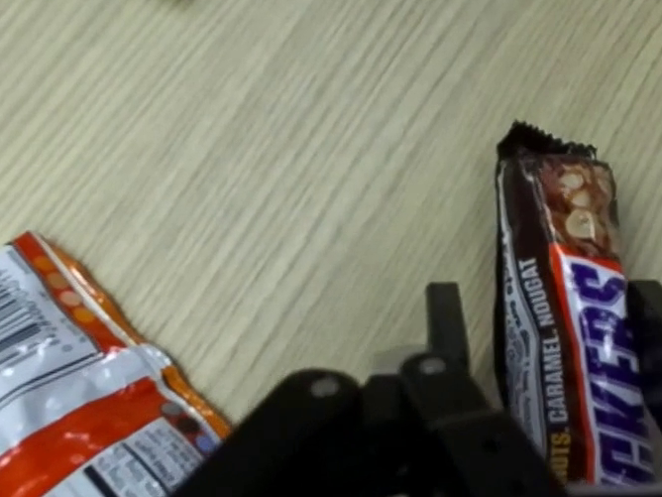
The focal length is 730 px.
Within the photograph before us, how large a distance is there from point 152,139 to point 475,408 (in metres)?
0.15

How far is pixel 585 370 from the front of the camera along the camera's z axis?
0.500 ft

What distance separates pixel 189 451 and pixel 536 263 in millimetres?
93

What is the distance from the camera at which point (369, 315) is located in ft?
0.66

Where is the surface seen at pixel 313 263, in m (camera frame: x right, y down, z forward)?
(-0.005, 0.004, 0.207)

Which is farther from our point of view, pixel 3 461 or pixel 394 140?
pixel 394 140

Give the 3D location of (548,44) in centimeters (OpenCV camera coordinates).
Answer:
(6.6, -6.2, 21.5)

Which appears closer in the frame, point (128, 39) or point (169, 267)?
point (169, 267)

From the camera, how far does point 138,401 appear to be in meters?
0.18

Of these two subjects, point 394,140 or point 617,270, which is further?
point 394,140

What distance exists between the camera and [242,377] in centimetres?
20.0

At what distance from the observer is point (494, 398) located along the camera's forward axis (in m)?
0.19

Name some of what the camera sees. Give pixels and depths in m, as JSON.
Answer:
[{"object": "snack bag", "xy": [0, 435], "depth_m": 0.169}]

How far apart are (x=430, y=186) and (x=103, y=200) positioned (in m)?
0.10

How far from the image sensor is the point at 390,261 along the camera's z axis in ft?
0.67

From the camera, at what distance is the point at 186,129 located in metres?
0.23

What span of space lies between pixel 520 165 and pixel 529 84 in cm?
5.5

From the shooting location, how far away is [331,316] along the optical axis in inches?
7.95
